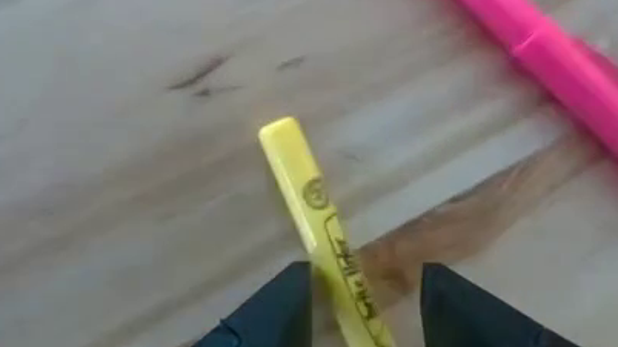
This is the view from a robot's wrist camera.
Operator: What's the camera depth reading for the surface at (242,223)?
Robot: The depth is 110 mm.
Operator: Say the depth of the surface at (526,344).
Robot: 66 mm.
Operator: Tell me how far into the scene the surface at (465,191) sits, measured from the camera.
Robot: Its depth is about 121 mm.
